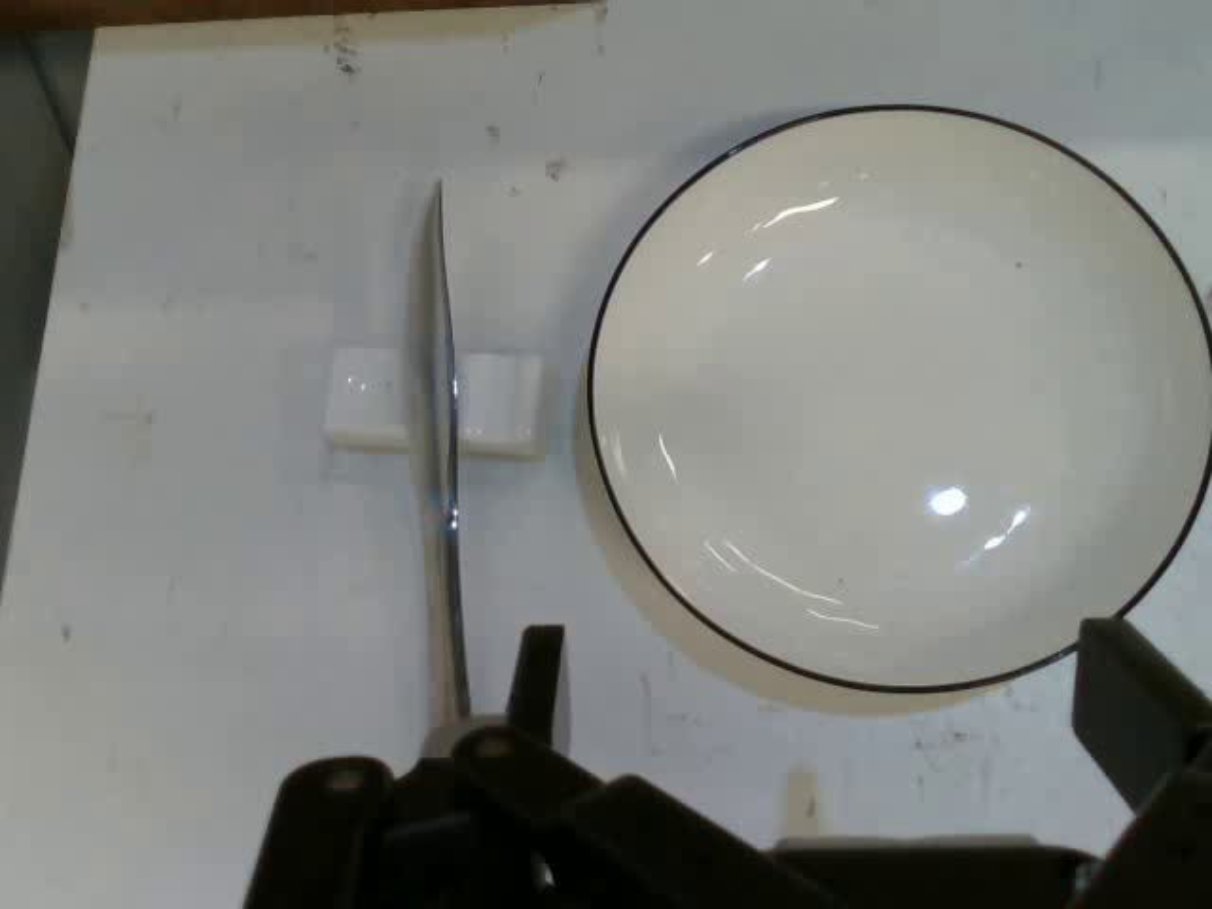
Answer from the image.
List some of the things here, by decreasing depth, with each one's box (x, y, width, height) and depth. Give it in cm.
- silver knife: [405, 184, 67, 543], 39.6 cm
- white plate: [589, 106, 623, 585], 36.9 cm

